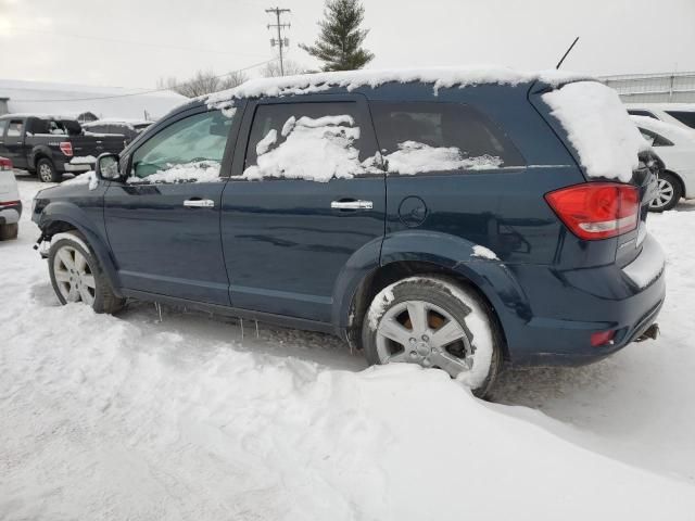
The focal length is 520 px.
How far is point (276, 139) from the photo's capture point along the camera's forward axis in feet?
10.7

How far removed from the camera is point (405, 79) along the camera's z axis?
2.87 m

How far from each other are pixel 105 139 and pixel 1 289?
9.86m

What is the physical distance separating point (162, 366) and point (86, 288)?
1.48m

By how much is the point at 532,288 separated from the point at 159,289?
262 cm

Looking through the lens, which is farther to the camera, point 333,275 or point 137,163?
point 137,163

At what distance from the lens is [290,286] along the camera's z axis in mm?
3191

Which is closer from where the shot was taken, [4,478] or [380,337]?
[4,478]

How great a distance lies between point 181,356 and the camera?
347 centimetres

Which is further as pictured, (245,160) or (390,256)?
(245,160)

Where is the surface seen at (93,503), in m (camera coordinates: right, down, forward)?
(-1.04, 1.00, 2.15)

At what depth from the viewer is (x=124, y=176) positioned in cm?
389

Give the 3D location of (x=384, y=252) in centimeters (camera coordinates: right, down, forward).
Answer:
(20, -4, 279)

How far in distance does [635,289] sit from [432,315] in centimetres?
99

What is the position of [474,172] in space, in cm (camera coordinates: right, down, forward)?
(64, -44, 262)

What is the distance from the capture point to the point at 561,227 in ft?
7.86

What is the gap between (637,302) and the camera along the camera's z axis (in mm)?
2523

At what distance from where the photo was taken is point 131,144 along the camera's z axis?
3.91 metres

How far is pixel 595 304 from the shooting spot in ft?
7.95

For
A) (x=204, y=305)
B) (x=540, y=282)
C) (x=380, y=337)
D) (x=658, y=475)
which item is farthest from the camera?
(x=204, y=305)

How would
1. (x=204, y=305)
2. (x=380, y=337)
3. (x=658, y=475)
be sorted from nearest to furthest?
(x=658, y=475) → (x=380, y=337) → (x=204, y=305)

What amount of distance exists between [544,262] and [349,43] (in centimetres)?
3506

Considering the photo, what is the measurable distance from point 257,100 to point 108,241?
1675mm
